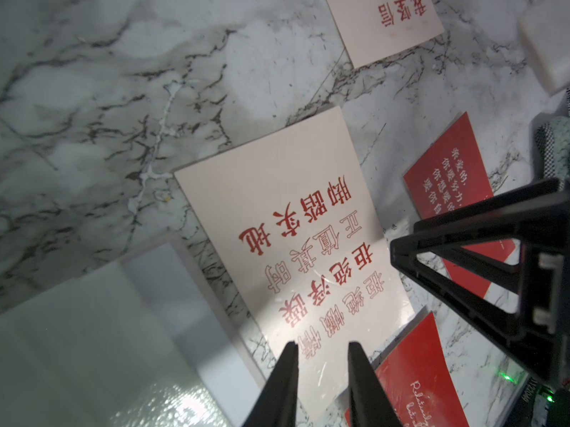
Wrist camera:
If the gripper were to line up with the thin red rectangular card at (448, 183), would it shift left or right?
right
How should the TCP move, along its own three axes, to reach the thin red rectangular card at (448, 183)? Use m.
Go 0.101 m right, 0.026 m up and 0.117 m forward.
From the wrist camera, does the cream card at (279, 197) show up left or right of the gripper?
Going by the photo, left.
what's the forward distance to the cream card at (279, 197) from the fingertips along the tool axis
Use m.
0.051 m ahead.
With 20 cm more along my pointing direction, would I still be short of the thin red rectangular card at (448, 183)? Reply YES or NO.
NO
